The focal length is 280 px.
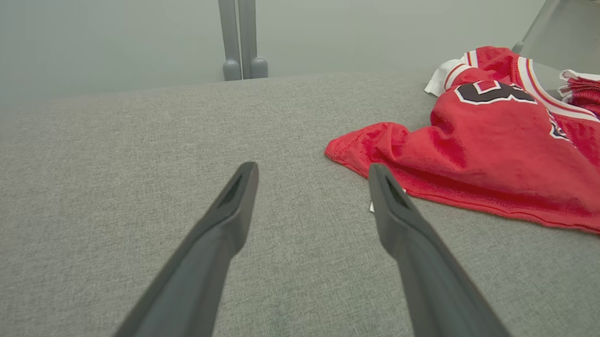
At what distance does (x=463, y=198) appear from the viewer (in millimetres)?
239

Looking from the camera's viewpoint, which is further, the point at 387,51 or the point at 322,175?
the point at 387,51

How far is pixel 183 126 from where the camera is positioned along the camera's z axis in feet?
0.947

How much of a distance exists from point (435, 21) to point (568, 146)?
680 millimetres

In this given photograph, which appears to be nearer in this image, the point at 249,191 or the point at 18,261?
the point at 249,191

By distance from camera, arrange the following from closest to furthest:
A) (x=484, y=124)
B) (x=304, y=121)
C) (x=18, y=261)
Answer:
(x=18, y=261), (x=484, y=124), (x=304, y=121)

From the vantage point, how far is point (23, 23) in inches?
18.66

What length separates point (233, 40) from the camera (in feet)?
2.069

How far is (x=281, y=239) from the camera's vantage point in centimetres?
20.9

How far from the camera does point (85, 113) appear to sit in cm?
30.2

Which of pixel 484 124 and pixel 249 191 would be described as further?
pixel 484 124

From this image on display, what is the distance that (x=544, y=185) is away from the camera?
227 millimetres

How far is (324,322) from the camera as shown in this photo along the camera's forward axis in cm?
17.7

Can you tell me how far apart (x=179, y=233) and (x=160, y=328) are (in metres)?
0.163

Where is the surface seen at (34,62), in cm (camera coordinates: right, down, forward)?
(-53.0, -21.1, 52.5)

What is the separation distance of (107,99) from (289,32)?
0.457 m

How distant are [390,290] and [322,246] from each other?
0.179 feet

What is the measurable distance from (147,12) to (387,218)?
2.116 feet

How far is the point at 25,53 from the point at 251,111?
0.541 m

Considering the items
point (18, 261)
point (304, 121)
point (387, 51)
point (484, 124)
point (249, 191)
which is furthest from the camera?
point (387, 51)

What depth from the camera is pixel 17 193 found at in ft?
0.722

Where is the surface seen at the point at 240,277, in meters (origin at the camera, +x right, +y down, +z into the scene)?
(-0.040, 0.074, 0.190)

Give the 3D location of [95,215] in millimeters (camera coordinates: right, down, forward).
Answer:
(-157, 36, 212)
